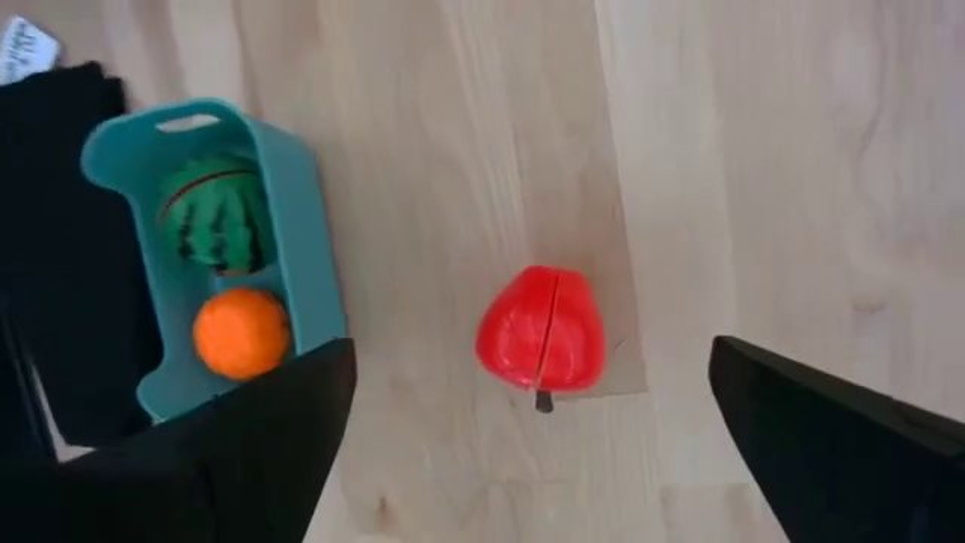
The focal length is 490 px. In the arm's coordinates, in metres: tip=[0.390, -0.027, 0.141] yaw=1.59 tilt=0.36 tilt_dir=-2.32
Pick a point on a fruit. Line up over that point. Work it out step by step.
Fruit: at (542, 332)
Going straight down, the gripper lands at: (574, 288)
Gap right in the picture ≈ -0.012 m
Gap up in the picture ≈ -0.017 m
Picture right, in the arm's axes = (cos(yaw), sin(yaw)) = (cos(1.59), sin(1.59)) = (-0.019, 1.000)
Picture up, in the arm's axes = (-sin(yaw), cos(yaw)) = (-1.000, -0.019)
Move = gap right × picture right + gap up × picture up = -0.012 × (-0.019, 1.000) + (-0.017) × (-1.000, -0.019) = (0.017, -0.012) m
Goal = tip + move = (0.390, -0.027) + (0.017, -0.012) = (0.407, -0.039) m
Distance to move = √(0.017² + (-0.012)²) = 0.021 m
Lined up already (within 0.02 m)? 0.021 ≥ 0.02, so no
